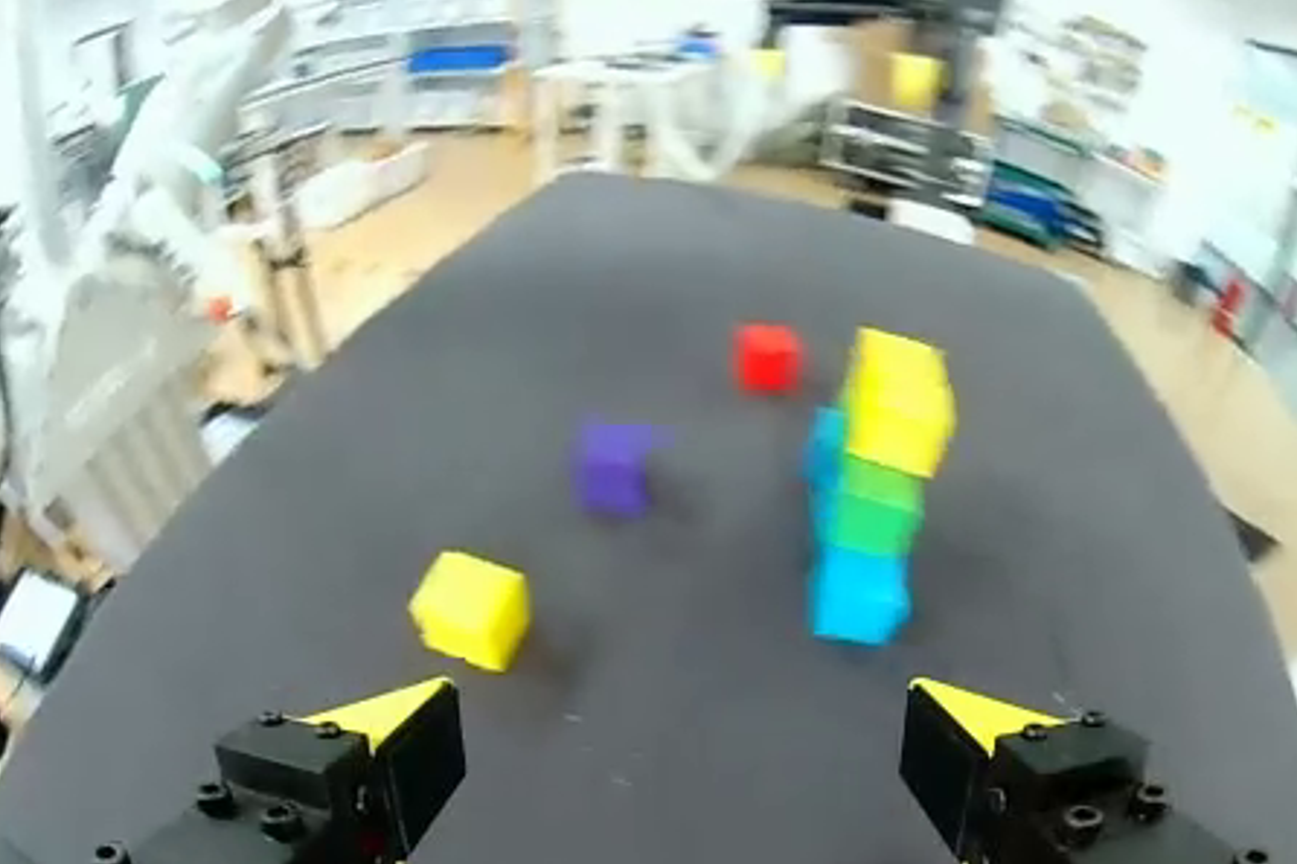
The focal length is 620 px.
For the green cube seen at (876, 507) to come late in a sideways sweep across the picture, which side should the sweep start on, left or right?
left

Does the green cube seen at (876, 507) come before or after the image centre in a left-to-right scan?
after

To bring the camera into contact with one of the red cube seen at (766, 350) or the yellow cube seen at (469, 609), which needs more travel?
the red cube

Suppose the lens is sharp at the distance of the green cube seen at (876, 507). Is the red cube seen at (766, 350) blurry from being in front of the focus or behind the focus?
behind the focus

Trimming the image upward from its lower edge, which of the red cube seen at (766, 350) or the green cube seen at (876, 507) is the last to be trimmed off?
the red cube

